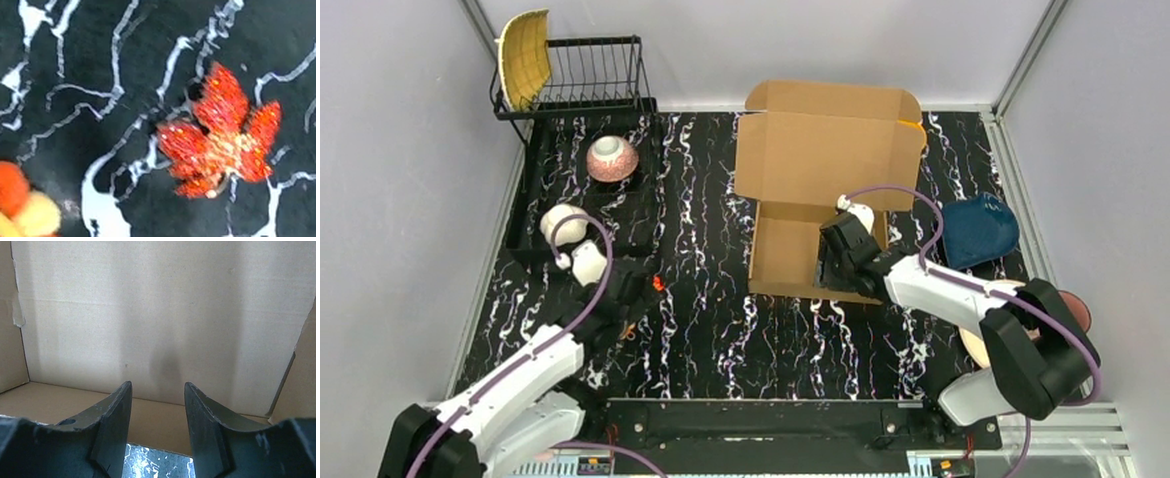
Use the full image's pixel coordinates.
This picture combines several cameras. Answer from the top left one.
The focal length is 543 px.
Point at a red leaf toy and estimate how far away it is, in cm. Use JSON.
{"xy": [221, 137], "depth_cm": 19.2}
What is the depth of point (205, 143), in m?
0.191
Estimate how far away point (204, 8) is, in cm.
18.7
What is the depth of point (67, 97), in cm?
17.7
